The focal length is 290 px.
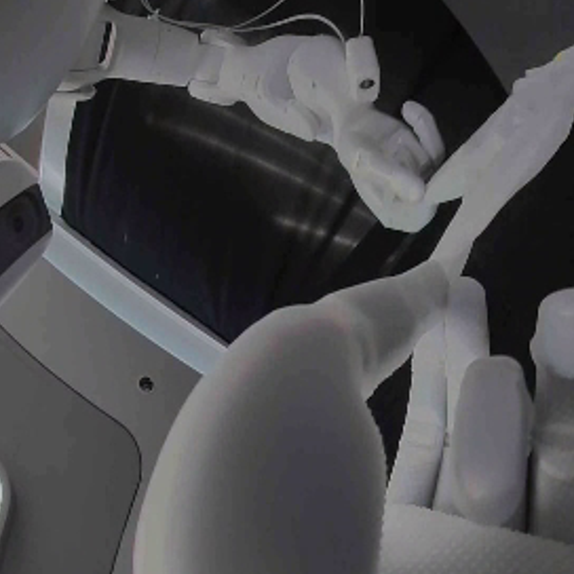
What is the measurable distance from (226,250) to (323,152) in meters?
0.54

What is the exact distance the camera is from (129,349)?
4.167 feet

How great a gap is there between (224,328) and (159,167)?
69.5 cm

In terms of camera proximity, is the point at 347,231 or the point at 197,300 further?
the point at 197,300

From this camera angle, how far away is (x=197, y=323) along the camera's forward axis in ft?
4.97

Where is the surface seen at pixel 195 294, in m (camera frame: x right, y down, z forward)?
(-0.462, 0.017, 1.452)

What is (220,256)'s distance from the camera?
4.313 ft

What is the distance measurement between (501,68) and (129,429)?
59.26 inches

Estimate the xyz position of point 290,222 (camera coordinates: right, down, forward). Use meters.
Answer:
(0.008, -0.206, 1.165)

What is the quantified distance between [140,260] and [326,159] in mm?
1011

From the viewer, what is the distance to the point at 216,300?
56.66 inches

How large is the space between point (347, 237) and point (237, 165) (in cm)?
48.5

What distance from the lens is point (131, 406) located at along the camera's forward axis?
113.4 centimetres

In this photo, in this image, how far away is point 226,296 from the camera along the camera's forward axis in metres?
1.41

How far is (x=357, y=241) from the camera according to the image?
114.5cm

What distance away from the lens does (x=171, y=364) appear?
1.33 metres

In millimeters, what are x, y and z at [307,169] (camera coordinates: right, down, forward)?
(61, -348, 1059)

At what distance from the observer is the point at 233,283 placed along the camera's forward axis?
136.5cm

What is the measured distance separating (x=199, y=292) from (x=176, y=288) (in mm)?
136
